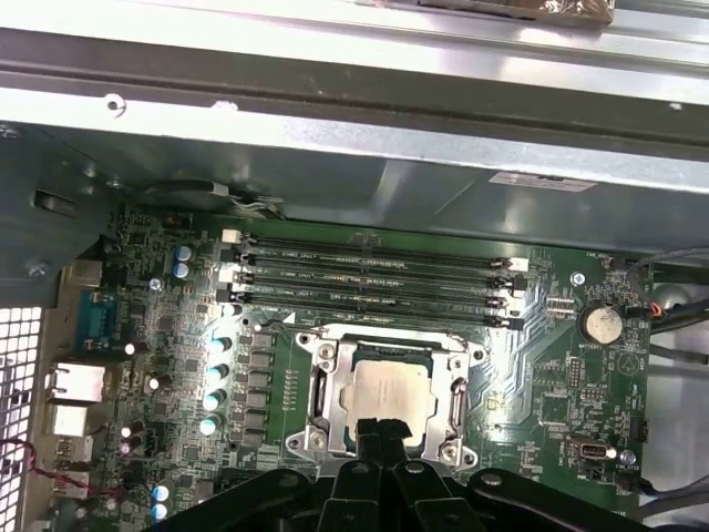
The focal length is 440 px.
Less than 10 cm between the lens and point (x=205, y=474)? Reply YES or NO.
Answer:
NO
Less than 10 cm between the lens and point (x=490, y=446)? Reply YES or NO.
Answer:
NO
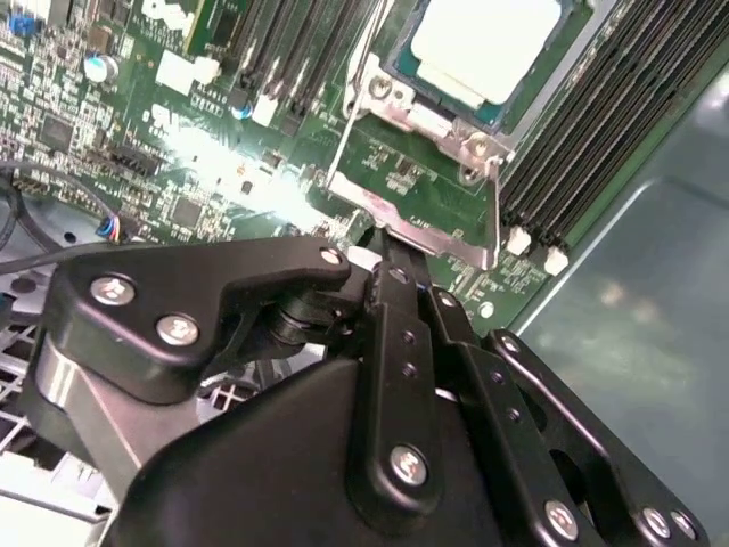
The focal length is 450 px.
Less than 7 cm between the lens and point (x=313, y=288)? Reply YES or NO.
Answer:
NO
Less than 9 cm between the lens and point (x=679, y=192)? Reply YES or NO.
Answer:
NO
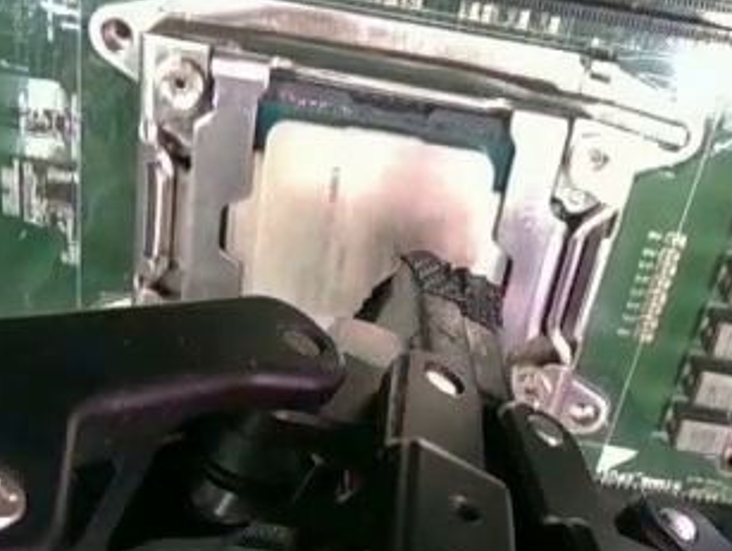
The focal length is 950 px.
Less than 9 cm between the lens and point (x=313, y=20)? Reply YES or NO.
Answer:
NO
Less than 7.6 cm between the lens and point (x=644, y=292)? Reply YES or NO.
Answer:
NO
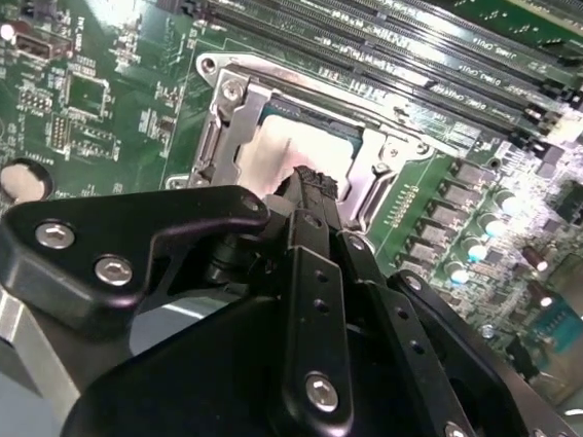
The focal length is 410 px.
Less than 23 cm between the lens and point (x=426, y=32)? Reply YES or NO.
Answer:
YES
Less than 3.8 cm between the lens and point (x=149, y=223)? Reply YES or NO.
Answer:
NO
